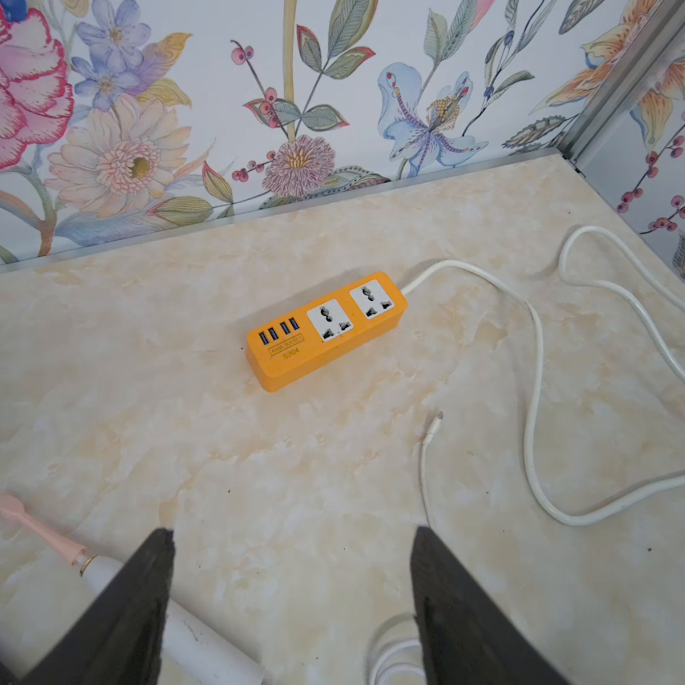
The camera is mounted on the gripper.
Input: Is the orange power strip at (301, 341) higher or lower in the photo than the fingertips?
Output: The orange power strip at (301, 341) is higher in the photo.
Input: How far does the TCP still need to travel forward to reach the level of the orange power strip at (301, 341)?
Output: Looks like 243 millimeters.
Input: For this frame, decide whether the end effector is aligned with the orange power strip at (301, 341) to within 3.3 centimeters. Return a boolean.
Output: False
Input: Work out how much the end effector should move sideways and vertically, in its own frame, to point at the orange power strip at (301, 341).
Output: Shift 7 millimeters right and 73 millimeters down.
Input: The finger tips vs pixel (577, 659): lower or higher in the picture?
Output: In the picture, the finger tips appear higher than pixel (577, 659).
